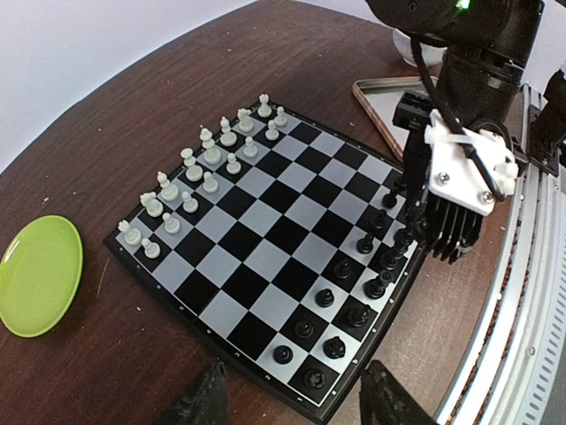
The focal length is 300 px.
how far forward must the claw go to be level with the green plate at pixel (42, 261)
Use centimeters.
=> 16.1 cm
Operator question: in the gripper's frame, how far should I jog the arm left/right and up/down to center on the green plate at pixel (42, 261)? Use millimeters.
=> 303 mm left and 69 mm down
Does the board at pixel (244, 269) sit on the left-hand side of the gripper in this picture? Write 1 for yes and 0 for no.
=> 1
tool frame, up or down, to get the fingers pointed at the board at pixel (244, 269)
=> down
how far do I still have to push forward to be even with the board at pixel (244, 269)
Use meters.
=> 0.161 m
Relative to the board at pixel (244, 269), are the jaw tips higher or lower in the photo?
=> lower
